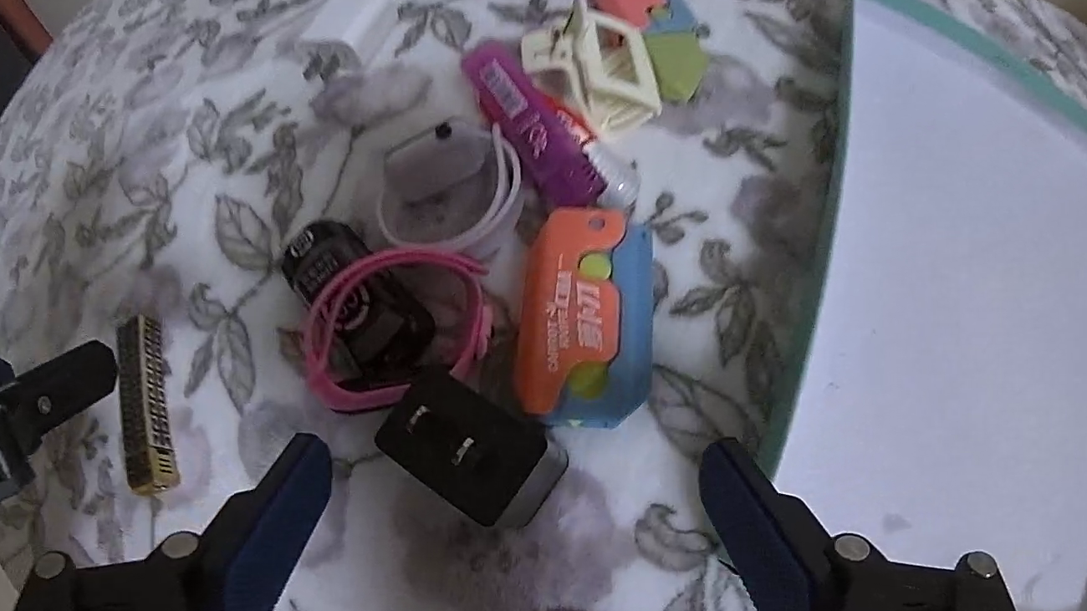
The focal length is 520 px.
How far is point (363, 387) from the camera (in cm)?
15.8
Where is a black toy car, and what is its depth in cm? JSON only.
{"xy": [356, 293], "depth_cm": 16.5}
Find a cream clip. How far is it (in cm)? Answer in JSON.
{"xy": [599, 72], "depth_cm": 17.8}
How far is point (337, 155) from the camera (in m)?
0.227
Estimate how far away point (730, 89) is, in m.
0.208
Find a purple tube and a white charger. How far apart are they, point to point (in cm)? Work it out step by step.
Purple tube: pixel (536, 126), depth ≈ 17.9 cm
White charger: pixel (349, 30), depth ≈ 22.9 cm
Difference across the image ≈ 11.8 cm
Depth difference = 22.9 − 17.9 = 5.0 cm
Total distance = √(difference across the image² + depth difference²) = √(11.8² + 5.0²) = 12.8 cm
